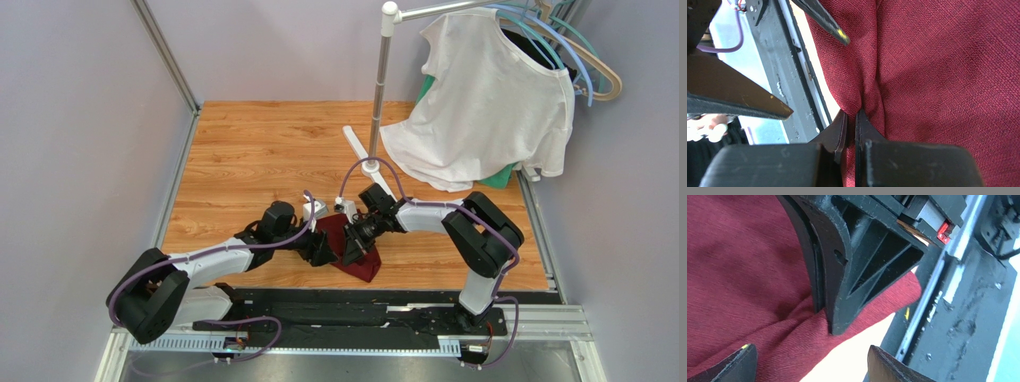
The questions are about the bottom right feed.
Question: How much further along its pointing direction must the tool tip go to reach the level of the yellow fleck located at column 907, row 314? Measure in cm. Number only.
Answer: 10.7

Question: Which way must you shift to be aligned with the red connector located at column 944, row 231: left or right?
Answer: right

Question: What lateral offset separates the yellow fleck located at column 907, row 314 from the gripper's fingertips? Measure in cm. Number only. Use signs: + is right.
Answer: 9.9

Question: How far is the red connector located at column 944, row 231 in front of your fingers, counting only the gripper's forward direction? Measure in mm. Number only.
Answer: 41

